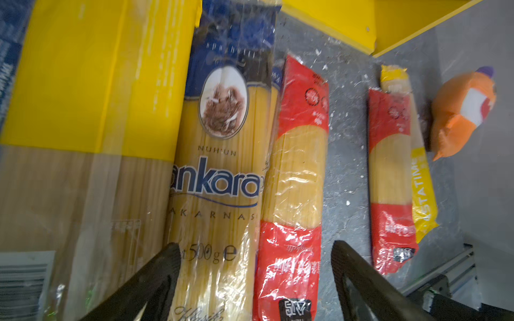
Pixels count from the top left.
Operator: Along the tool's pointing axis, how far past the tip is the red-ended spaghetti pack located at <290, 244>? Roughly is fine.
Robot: About 6 centimetres.
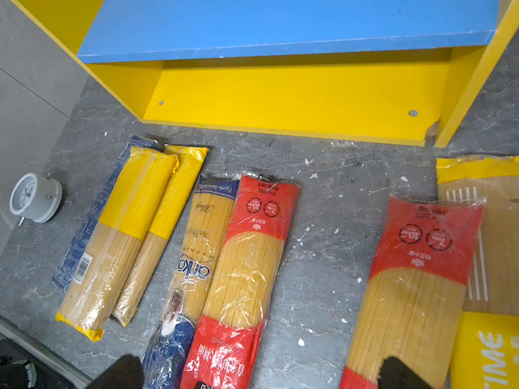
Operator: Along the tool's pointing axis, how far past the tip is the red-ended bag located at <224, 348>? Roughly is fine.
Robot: About 14 centimetres.
